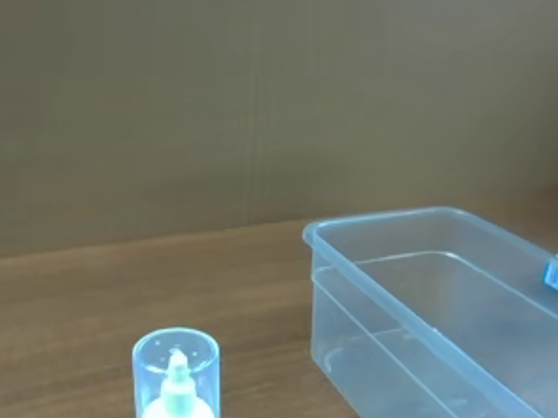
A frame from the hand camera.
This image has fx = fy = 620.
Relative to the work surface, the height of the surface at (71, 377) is 0 cm.
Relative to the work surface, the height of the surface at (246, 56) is 18 cm.
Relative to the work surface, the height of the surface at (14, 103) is 14 cm.
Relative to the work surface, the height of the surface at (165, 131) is 11 cm.
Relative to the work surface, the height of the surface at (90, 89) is 15 cm.
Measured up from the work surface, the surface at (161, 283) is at 0 cm.
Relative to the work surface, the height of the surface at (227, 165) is 7 cm.
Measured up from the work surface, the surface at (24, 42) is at 19 cm.
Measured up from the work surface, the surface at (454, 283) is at 5 cm.
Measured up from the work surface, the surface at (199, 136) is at 10 cm.
